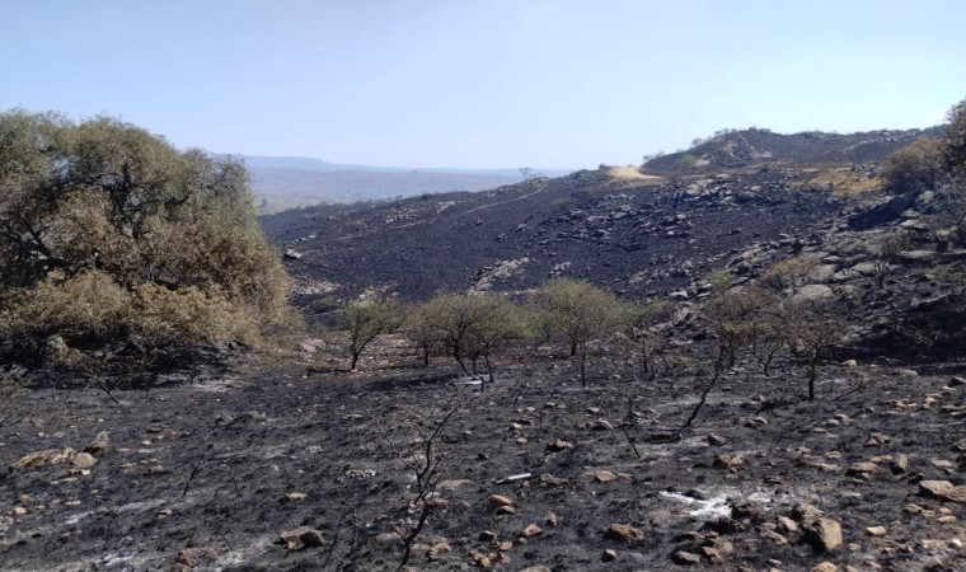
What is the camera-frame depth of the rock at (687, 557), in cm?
717.6
